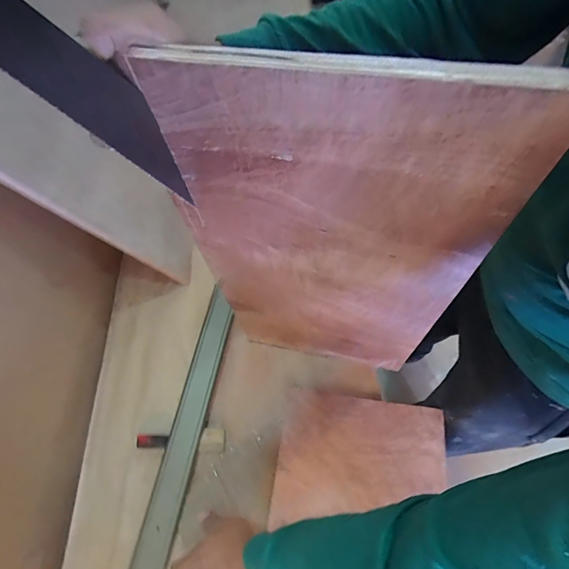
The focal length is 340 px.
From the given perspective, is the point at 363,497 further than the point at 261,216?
Yes

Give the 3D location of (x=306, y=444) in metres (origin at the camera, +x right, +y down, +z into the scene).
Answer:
(0.042, 0.310, 0.641)

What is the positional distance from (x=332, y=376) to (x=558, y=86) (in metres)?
0.66

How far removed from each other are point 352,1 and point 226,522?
66.4 cm

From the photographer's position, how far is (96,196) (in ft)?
2.10

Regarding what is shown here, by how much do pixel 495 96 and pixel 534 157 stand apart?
0.06 m

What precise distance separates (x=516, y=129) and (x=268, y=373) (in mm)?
628

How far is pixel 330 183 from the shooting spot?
31.0 centimetres

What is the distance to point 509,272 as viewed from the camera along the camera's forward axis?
15.39 inches

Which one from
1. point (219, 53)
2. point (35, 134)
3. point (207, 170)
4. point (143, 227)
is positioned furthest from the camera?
point (143, 227)

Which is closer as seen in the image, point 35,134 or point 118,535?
point 35,134

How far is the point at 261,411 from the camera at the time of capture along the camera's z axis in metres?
0.70

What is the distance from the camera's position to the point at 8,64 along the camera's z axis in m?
0.18

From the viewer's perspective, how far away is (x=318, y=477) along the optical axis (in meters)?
0.61

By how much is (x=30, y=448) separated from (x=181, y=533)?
12.99 inches

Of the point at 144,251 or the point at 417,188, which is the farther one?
the point at 144,251

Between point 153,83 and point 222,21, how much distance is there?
135.6cm

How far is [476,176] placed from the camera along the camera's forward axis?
0.882 feet

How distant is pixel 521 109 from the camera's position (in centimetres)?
22.0

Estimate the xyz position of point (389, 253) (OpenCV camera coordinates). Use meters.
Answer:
(0.115, -0.032, 0.375)

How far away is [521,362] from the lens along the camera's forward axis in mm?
467

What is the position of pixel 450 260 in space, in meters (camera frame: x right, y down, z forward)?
(0.176, -0.024, 0.362)

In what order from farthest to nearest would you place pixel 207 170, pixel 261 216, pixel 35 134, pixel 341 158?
1. pixel 35 134
2. pixel 261 216
3. pixel 207 170
4. pixel 341 158
